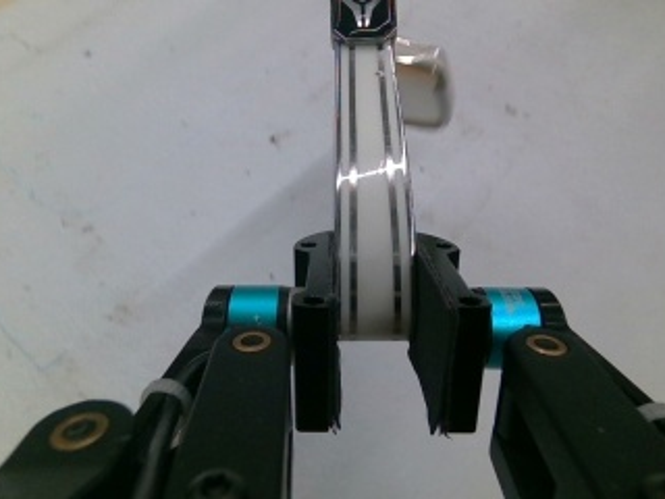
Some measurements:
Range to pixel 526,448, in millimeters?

69 millimeters.

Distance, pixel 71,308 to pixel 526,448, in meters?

0.222 meters.

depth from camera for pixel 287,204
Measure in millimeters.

248 millimeters.

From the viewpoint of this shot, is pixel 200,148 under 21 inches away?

Yes.

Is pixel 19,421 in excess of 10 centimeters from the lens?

Yes.

